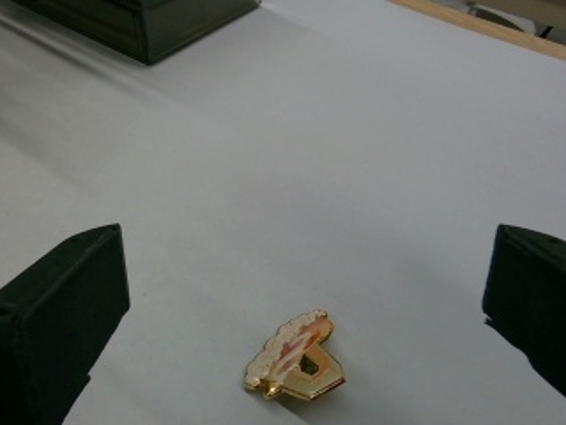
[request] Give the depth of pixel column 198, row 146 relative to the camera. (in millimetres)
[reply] 205
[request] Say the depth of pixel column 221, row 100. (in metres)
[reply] 0.234
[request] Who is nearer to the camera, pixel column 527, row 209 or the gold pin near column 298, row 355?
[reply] gold pin near column 298, row 355
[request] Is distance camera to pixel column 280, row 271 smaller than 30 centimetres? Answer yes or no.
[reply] Yes
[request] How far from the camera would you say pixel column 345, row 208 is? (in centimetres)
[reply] 18.8
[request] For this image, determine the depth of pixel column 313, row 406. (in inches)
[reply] 5.1
